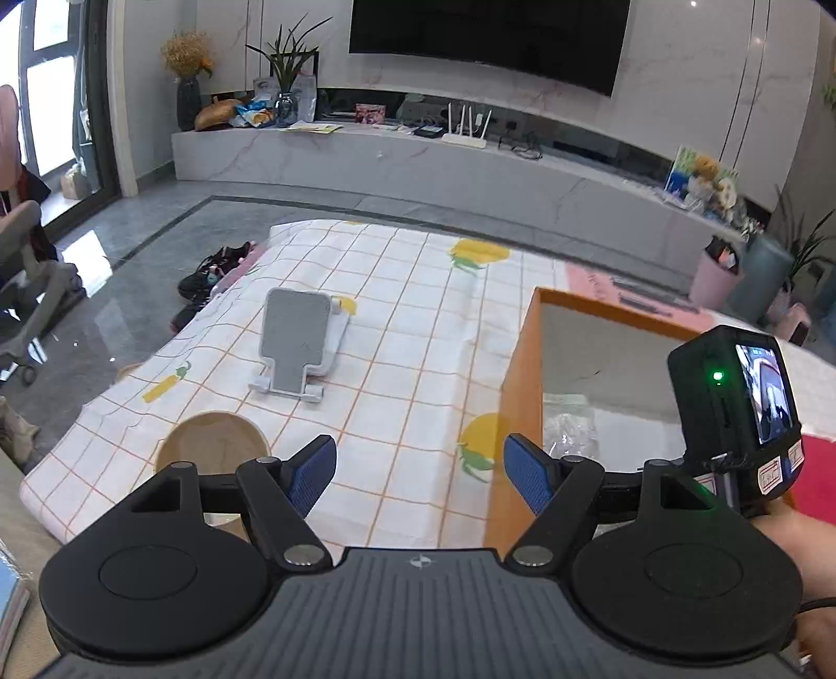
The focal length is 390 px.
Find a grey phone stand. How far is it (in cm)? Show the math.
Pixel: (295, 342)
Opposite edges: (290, 396), (312, 291)
Size in pixels = √((312 - 290)² + (396 - 291)²) = 107 px
True size ≈ 9.4 cm
Depth = focal length × true size / size in pixels = 390 × 9.4 / 107 = 34.3 cm
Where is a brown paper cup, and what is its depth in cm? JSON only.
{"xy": [212, 452], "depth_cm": 21.9}
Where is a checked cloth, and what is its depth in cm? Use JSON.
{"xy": [408, 314], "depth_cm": 43.4}
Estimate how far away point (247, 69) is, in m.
1.544
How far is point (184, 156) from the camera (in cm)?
168.2
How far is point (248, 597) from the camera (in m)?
0.049
